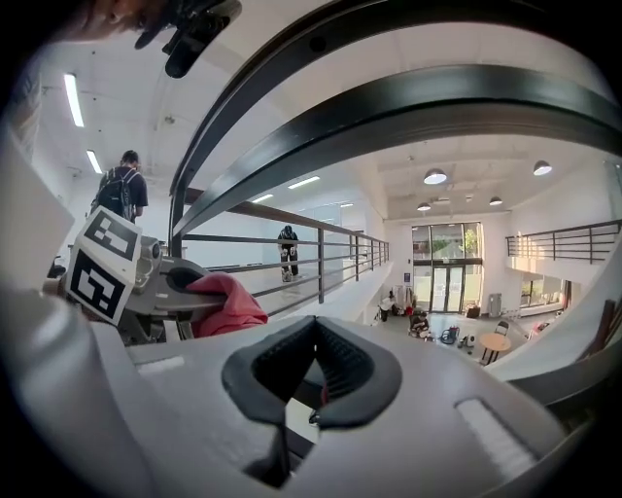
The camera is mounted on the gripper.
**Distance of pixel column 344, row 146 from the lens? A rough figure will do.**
0.1 m

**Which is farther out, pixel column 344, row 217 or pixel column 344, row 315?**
pixel column 344, row 217

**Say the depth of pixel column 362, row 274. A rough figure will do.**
3.1 m

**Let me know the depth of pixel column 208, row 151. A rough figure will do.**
0.3 m

